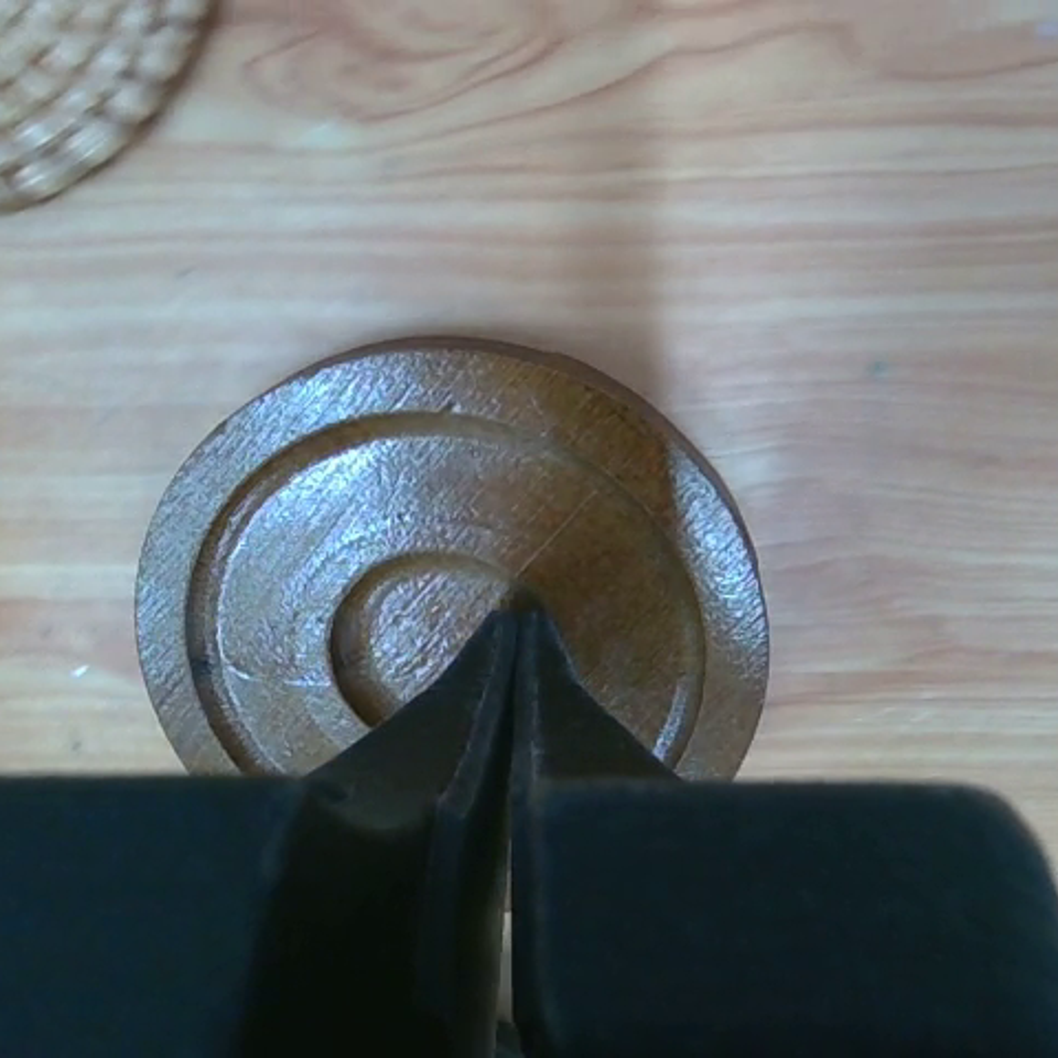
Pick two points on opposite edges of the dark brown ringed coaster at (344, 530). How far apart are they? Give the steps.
True span ≈ 10.3 cm
Opposite edges: (144, 554), (755, 560)
Span in the image = √((755 − 144)² + (560 − 554)²) = 611 px
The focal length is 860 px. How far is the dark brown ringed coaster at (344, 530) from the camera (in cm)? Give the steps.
Distance from the camera = focal length × true span ÷ span in the image = 860 × 10.3 ÷ 611 = 14.5 cm
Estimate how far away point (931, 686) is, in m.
0.16
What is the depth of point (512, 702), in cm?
10.3
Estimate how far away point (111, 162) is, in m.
0.13
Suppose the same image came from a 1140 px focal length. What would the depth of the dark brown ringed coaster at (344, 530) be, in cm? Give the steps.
Distance from the camera = focal length × true span ÷ span in the image = 1140 × 10.3 ÷ 611 = 19.2 cm
